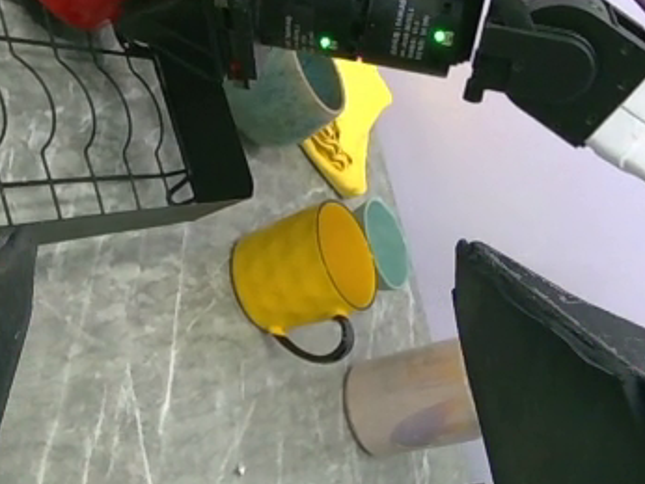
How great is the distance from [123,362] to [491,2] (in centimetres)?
29.4

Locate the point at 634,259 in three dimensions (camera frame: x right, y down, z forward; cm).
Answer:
(34.4, 1.8, 83.4)

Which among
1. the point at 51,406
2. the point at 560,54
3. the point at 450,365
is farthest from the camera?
the point at 450,365

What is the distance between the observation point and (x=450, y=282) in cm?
92.9

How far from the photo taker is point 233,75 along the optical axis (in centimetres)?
41.8

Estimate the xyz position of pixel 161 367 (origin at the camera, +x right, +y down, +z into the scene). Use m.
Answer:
(-0.104, 0.081, 0.475)

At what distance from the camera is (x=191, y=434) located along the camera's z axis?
48.1 cm

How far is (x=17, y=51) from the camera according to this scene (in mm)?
438

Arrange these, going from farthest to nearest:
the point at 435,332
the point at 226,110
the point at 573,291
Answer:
the point at 435,332 → the point at 573,291 → the point at 226,110

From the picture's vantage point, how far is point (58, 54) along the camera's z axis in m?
0.466

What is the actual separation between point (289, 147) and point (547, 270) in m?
0.353

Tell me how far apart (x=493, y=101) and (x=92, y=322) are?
2.143ft

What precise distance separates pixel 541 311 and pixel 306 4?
11.67 inches

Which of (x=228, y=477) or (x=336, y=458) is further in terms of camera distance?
(x=336, y=458)

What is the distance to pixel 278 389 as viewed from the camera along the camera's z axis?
585 millimetres

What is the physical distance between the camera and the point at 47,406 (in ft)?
1.277

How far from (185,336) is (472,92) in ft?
0.853

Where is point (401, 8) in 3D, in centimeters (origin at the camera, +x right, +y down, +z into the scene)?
(4.0, -11.8, 36.2)

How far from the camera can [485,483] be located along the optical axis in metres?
0.899

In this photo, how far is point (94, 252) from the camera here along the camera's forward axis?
1.480 ft

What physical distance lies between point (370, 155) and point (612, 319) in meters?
0.825

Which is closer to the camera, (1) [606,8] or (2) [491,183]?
(1) [606,8]

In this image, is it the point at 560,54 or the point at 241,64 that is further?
the point at 241,64
